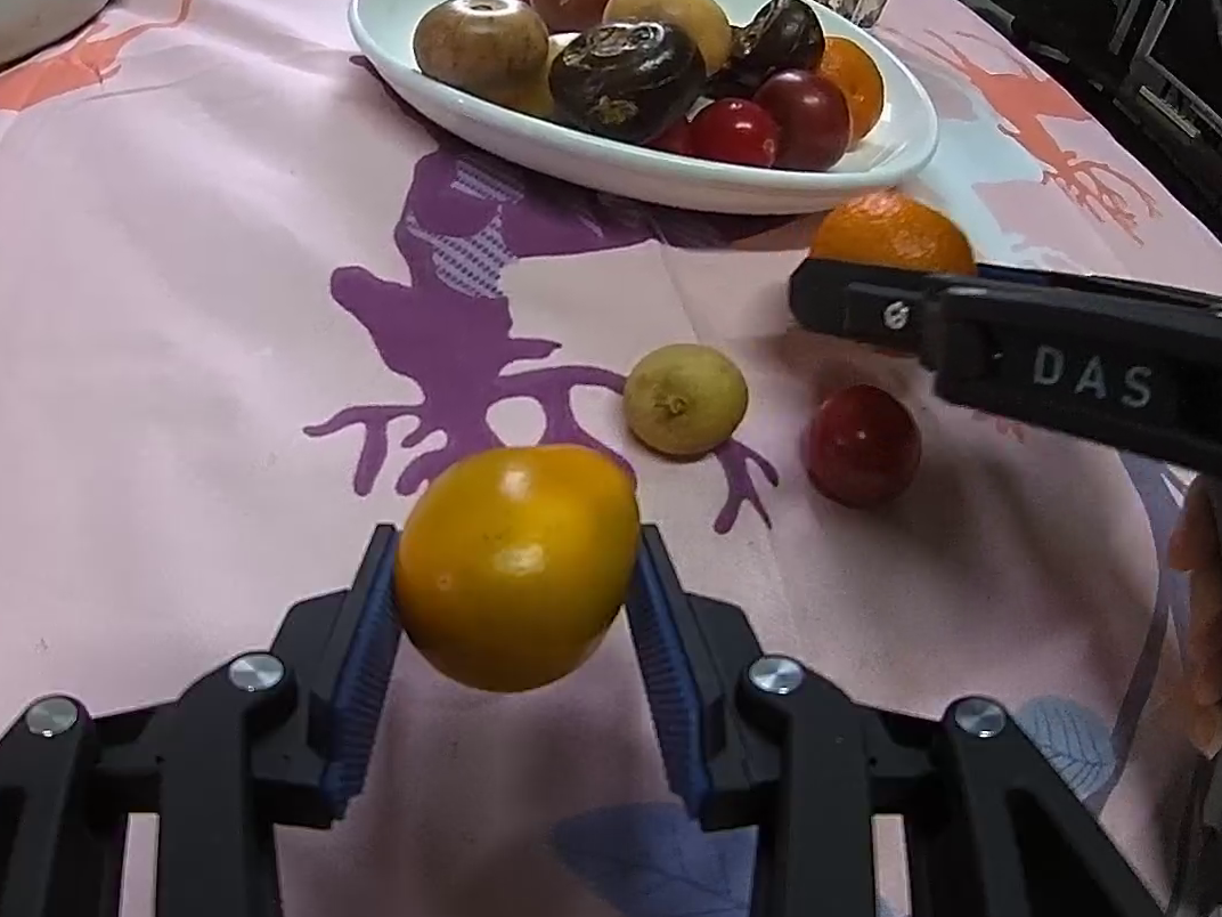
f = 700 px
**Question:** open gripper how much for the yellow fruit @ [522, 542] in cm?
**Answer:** 3.5

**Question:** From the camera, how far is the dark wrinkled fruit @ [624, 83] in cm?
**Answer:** 18.1

